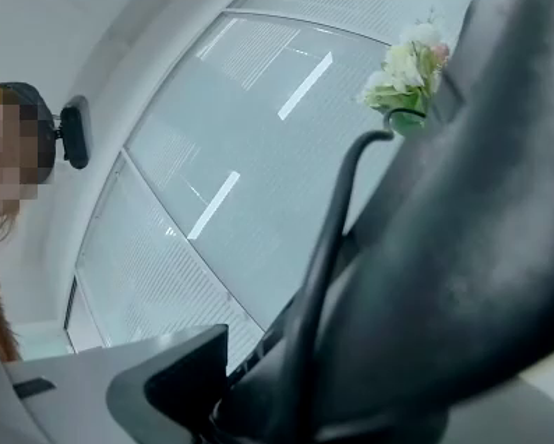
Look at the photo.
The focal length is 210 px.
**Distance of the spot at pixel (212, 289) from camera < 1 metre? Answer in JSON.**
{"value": true}

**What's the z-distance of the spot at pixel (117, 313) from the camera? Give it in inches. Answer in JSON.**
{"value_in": 38.1}

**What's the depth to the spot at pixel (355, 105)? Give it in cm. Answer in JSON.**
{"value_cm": 61.9}

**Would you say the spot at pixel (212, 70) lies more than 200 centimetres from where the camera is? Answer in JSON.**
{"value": false}

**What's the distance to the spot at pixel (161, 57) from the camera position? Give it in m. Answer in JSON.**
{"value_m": 1.021}

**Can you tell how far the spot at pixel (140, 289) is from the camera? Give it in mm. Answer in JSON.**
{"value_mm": 898}

